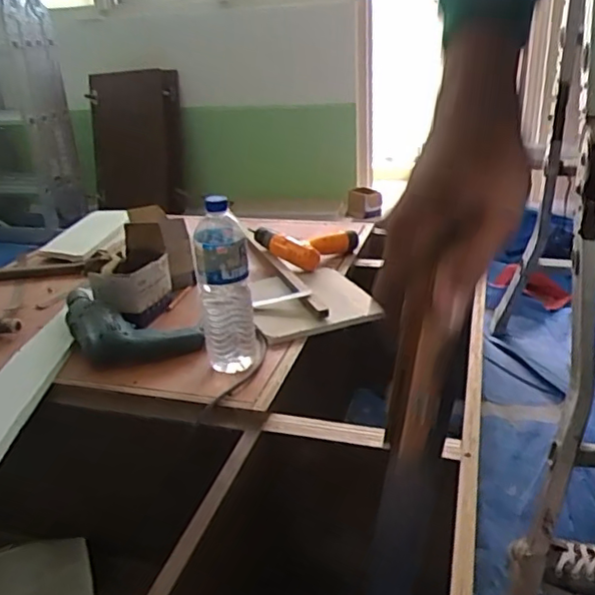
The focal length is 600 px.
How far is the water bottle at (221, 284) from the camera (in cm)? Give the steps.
Opposite edges: (214, 195), (233, 374)
Physical size ~ 26.7 cm
Size in pixels = sqrt((233 - 214)**2 + (374 - 195)**2) = 180 px
Depth = focal length * physical size / size in pixels = 600 * 26.7 / 180 = 89.0 cm
